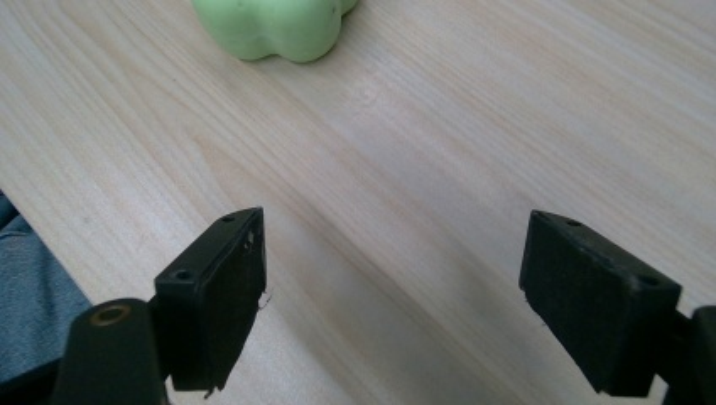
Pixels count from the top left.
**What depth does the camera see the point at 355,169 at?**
14 cm

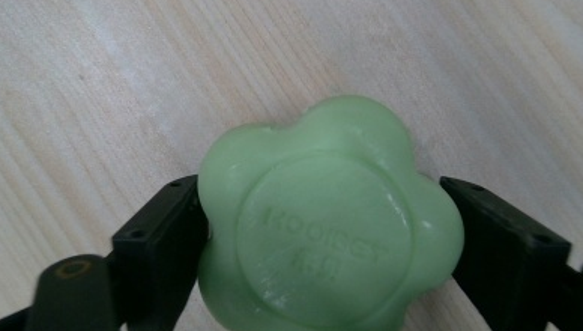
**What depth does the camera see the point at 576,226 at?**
10 cm

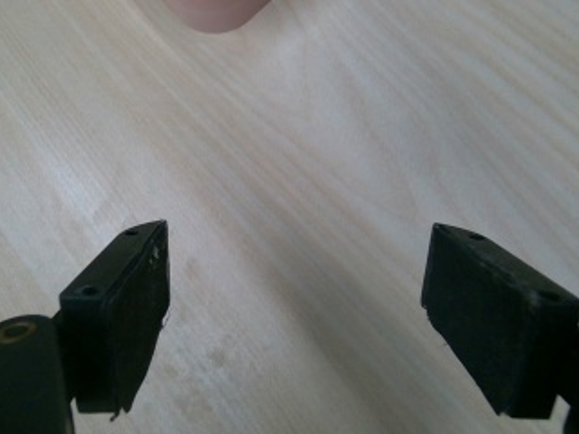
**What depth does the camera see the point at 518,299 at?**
7 cm

